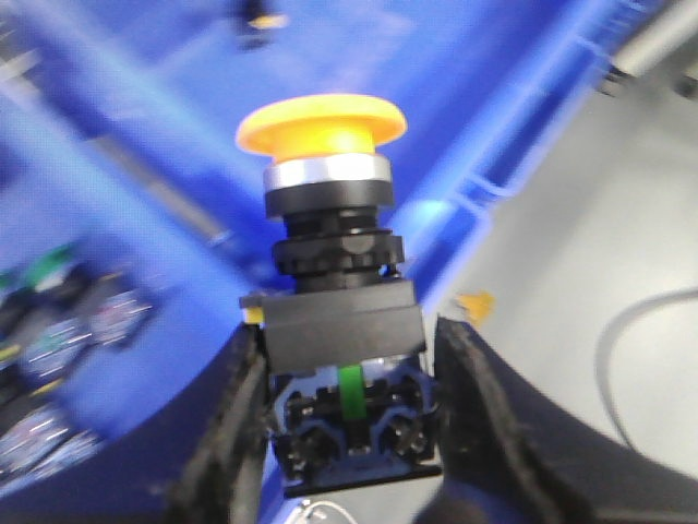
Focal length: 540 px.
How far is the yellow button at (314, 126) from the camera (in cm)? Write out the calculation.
Physical span ≈ 3.8 cm
Opposite edges: (237, 134), (403, 117)
Span in the image = sqrt((403 - 237)^2 + (134 - 117)^2) = 167 px
Depth = focal length * physical span / span in the image = 540 * 3.8 / 167 = 12.3 cm
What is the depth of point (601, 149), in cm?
141.5
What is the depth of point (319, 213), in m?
0.12
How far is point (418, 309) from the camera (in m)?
0.11
